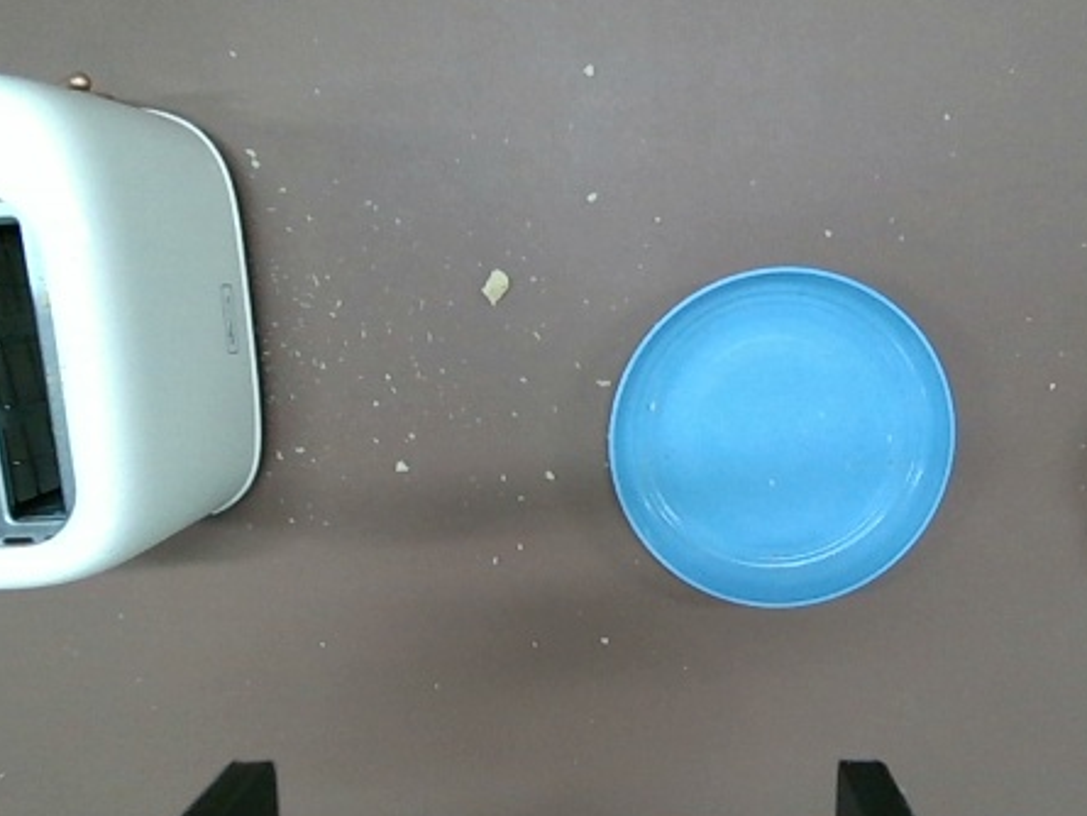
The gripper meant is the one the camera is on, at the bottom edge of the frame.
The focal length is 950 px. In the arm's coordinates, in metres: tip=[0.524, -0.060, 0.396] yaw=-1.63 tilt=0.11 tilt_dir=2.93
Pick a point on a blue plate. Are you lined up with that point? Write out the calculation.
Blue plate: pixel (785, 411)
Spot straight below the gripper: (615, 401)
Gap right in the image: about 0.100 m
Gap up in the image: about -0.010 m
Image right, in the arm's axes = (cos(yaw), sin(yaw)) = (cos(-1.63), sin(-1.63)) = (-0.059, -0.998)
Image up, in the arm's axes = (-sin(yaw), cos(yaw)) = (0.998, -0.059)
Move = gap right * image right + gap up * image up = 0.100 * (-0.059, -0.998) + (-0.010) * (0.998, -0.059) = (-0.016, -0.099) m
Goal = tip + move = (0.524, -0.060) + (-0.016, -0.099) = (0.508, -0.159) m
Length of the move = sqrt((-0.016)^2 + (-0.099)^2) = 0.100 m
Lined up (within 0.02 m)? 0.100 >= 0.02, so no
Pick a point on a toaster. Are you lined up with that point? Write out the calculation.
Toaster: pixel (67, 216)
Spot straight below the gripper: (615, 401)
Gap right in the image: about -0.221 m
Gap up in the image: about 0.105 m
Image right, in the arm's axes = (cos(yaw), sin(yaw)) = (cos(-1.63), sin(-1.63)) = (-0.059, -0.998)
Image up, in the arm's axes = (-sin(yaw), cos(yaw)) = (0.998, -0.059)
Move = gap right * image right + gap up * image up = -0.221 * (-0.059, -0.998) + 0.105 * (0.998, -0.059) = (0.118, 0.214) m
Goal = tip + move = (0.524, -0.060) + (0.118, 0.214) = (0.642, 0.154) m
Length of the move = sqrt(0.118^2 + 0.214^2) = 0.244 m
Lined up (within 0.02 m)? 0.244 >= 0.02, so no
